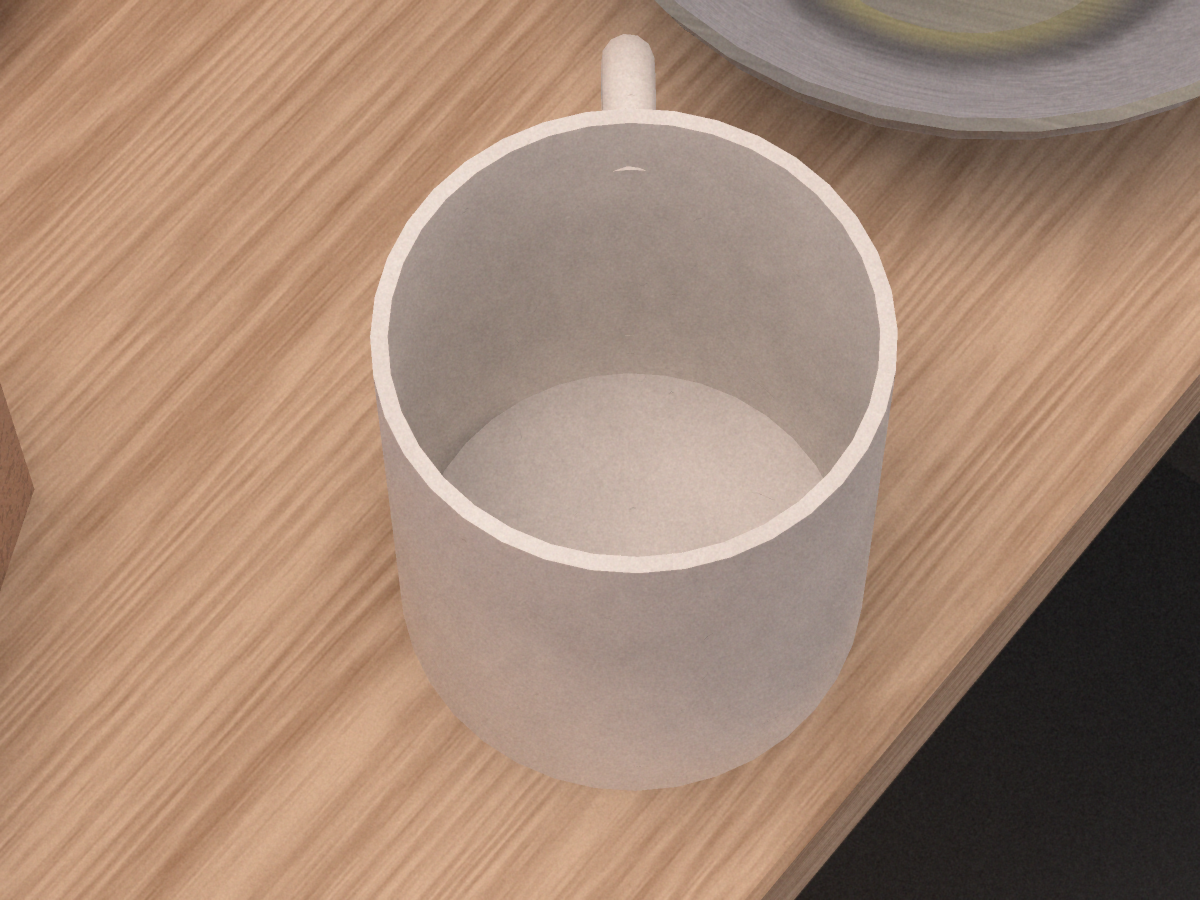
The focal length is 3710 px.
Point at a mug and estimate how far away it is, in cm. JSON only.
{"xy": [634, 419], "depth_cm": 73.7}
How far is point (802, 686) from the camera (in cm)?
69.4
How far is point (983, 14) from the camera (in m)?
0.779
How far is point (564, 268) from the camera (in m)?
0.699
